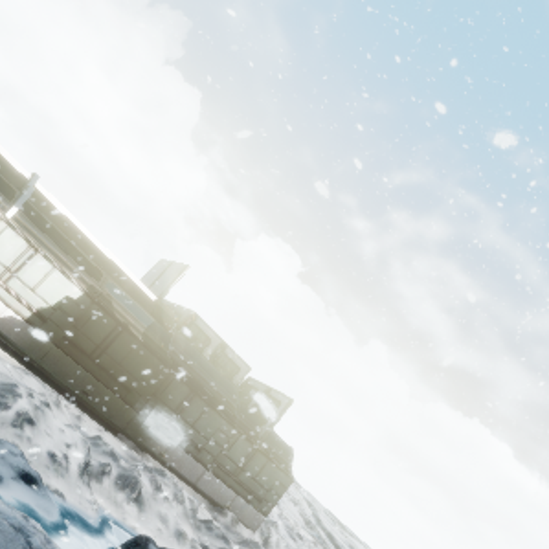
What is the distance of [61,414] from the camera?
1583cm

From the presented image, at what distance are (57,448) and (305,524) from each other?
30.6 meters

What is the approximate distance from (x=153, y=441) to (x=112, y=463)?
4963mm

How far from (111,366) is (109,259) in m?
4.34

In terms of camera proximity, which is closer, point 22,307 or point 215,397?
point 22,307

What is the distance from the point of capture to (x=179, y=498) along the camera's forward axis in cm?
1653

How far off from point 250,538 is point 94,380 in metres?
8.62

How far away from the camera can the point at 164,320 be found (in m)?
22.1

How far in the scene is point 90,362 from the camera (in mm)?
18318

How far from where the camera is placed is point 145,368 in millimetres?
19284

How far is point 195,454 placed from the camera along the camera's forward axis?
67.4 ft

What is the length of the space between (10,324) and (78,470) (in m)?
6.17

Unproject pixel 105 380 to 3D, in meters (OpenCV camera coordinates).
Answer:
(-5.43, 3.49, 18.61)

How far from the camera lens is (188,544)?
15.3 m

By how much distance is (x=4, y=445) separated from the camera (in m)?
10.8

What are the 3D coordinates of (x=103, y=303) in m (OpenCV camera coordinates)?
(-5.48, 1.02, 18.67)

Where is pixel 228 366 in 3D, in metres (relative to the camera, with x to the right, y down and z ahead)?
(-1.84, 3.74, 23.15)

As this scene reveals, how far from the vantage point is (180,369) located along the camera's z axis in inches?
803

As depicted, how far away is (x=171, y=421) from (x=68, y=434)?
22.2 feet

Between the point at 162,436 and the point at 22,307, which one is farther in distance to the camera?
the point at 162,436
